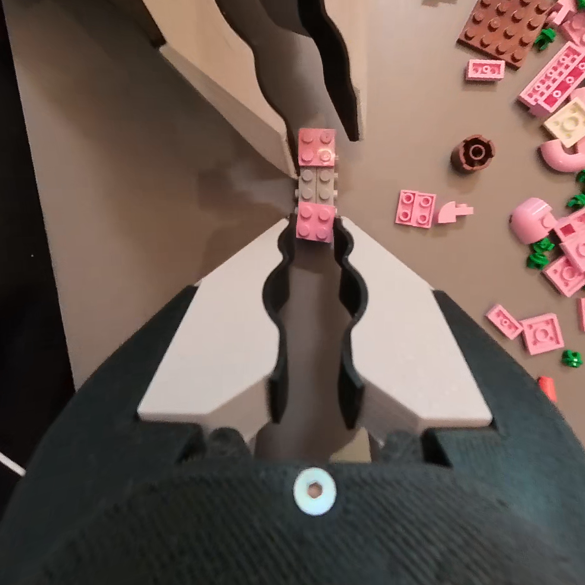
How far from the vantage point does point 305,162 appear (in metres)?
0.15

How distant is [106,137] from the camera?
0.560 ft

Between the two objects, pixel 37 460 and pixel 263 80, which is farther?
pixel 263 80

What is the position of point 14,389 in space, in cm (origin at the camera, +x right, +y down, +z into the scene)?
(-13.0, 4.3, 18.1)

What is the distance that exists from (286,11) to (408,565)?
0.17 meters

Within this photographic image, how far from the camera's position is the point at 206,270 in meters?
0.18

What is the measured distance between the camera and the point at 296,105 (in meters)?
0.16

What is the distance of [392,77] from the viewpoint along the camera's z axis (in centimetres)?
15.2

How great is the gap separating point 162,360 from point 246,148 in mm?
121

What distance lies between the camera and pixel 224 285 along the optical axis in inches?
3.81

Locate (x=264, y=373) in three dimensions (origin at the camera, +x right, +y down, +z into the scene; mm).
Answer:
(-5, 16, 74)

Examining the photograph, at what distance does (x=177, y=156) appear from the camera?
0.17m

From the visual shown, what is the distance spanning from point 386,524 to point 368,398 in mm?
25

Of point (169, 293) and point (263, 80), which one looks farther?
point (169, 293)

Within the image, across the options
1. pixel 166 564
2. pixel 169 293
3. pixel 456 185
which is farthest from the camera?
pixel 169 293

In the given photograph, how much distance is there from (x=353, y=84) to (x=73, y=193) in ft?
0.48

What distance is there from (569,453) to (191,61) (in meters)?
0.13

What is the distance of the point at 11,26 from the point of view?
0.17 meters

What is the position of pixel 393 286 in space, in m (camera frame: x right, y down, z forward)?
(0.028, -0.002, 0.093)

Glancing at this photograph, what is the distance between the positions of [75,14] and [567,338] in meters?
0.29

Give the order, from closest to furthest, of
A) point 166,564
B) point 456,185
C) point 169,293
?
point 166,564
point 456,185
point 169,293

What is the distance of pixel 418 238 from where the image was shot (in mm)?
163
